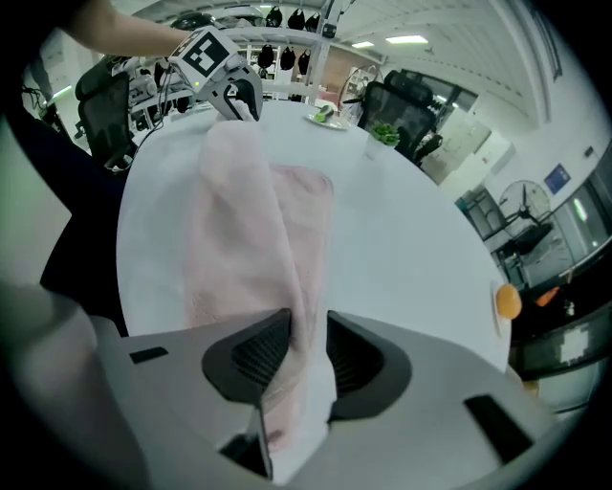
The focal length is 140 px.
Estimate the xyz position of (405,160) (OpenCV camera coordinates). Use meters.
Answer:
(0.312, -0.263, 0.368)

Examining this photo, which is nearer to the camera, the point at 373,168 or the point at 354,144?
the point at 373,168

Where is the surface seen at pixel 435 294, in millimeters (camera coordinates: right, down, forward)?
(176, 70, 153)

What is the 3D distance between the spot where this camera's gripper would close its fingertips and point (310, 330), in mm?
25

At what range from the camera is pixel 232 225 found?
0.420ft

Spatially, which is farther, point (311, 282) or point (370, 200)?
point (370, 200)

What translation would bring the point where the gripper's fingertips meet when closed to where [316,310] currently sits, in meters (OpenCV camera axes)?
(0.015, 0.008, 0.016)

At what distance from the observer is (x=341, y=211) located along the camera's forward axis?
186 mm

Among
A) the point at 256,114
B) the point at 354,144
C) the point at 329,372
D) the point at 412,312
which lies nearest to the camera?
the point at 329,372

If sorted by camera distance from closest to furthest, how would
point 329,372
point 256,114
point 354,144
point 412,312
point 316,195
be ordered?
point 329,372, point 412,312, point 316,195, point 256,114, point 354,144

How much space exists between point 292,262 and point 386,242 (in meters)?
0.128

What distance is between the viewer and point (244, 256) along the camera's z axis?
12.2 cm

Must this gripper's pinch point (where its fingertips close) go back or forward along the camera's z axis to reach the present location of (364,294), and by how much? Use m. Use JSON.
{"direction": "forward", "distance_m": 0.032}

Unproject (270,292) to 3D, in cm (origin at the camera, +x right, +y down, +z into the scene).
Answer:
(-3.2, 4.1, 11.6)

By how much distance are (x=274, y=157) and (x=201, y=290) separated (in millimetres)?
224

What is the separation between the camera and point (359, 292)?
13.8 cm

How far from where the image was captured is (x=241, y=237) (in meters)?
0.126

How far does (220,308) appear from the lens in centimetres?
10.5

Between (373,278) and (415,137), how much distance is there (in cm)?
116.5

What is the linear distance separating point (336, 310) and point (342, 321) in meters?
0.046

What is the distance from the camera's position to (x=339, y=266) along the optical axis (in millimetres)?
148

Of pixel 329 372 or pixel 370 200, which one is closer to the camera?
pixel 329 372

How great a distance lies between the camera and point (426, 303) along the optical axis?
0.144m

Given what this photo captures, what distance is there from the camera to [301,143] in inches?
10.51

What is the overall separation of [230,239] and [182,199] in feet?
0.365

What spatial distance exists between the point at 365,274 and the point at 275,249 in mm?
99

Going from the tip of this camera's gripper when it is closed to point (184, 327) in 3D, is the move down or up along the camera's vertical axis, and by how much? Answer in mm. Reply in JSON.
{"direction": "down", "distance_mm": 28}
